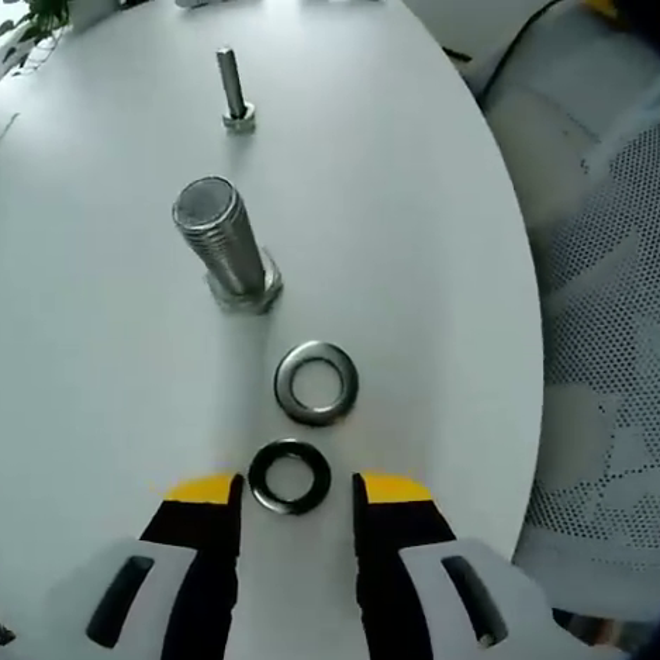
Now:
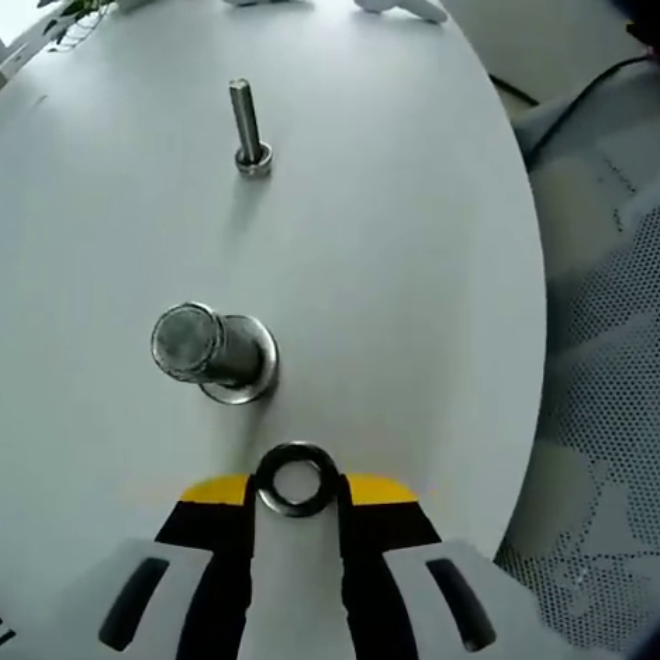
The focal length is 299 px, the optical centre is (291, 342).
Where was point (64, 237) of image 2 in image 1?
[59, 215]
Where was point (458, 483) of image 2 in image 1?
[482, 385]
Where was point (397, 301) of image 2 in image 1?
[386, 218]
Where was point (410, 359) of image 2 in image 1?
[408, 265]
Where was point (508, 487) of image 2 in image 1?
[531, 390]
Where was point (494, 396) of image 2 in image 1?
[495, 297]
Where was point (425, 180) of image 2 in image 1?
[392, 125]
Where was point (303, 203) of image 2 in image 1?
[287, 150]
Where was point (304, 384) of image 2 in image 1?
[313, 297]
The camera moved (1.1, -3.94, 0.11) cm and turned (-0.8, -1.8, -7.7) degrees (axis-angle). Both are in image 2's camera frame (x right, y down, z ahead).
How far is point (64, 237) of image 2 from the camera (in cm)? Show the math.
Match in image 1: (59, 215)
Lens distortion: too large to triangulate
Estimated depth ≈ 14.9 cm
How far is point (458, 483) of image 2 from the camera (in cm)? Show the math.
Match in image 1: (482, 385)
Lens distortion: too large to triangulate
Estimated depth ≈ 12.4 cm
